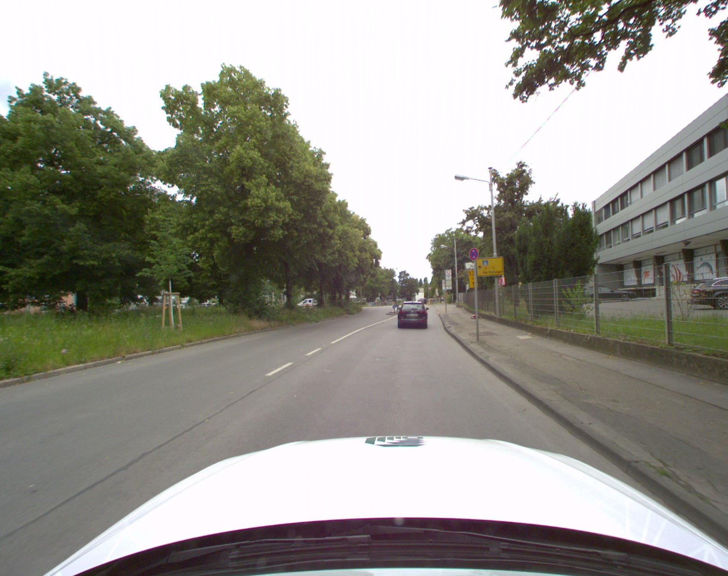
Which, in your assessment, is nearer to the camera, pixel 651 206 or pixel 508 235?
pixel 508 235

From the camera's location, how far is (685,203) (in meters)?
27.1

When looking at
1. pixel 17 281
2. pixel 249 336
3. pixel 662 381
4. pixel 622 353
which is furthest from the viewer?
pixel 17 281

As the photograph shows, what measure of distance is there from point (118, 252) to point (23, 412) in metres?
17.8

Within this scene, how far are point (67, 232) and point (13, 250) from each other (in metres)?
3.35

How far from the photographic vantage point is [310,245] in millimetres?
30019

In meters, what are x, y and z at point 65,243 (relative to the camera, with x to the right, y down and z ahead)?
(-14.48, -2.08, 18.64)

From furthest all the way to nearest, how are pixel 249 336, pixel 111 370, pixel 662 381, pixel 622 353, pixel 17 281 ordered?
1. pixel 17 281
2. pixel 249 336
3. pixel 111 370
4. pixel 622 353
5. pixel 662 381

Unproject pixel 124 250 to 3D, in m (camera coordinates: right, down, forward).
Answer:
(-13.12, -2.03, 20.83)

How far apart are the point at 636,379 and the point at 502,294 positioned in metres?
13.6

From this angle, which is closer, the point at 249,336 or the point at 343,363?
the point at 343,363

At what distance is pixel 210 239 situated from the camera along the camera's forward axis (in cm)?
1939

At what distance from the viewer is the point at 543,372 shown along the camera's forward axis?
6.55 m

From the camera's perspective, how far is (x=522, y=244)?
50.0 feet

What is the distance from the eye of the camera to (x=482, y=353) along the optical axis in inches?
373

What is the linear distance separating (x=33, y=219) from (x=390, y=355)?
22.7 m

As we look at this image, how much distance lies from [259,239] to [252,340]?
8829mm

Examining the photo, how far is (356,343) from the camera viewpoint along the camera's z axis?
43.4 feet

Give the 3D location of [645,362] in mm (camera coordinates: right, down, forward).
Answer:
(5444, 1426, 6442)

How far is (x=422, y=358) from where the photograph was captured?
9.42 metres

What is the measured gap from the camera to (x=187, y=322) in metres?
17.3

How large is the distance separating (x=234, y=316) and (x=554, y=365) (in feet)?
49.1

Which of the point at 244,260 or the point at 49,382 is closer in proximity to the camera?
the point at 49,382
